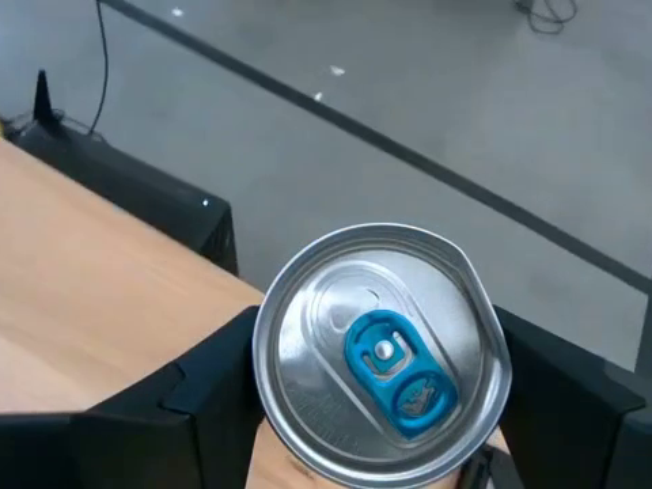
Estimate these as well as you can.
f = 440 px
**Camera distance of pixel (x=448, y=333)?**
9.1 centimetres.

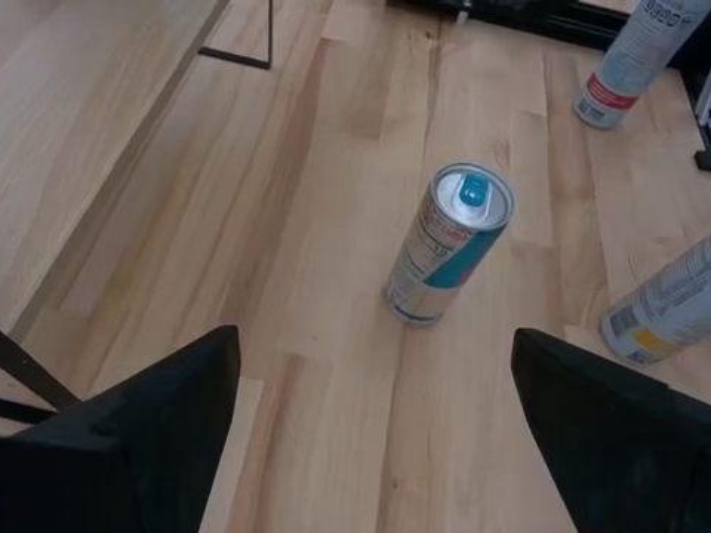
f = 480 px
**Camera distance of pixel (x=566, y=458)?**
8.7 centimetres.

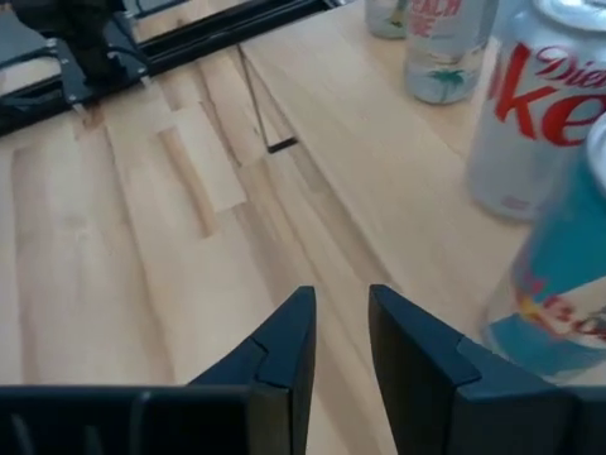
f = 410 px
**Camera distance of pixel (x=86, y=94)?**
60.7 centimetres.

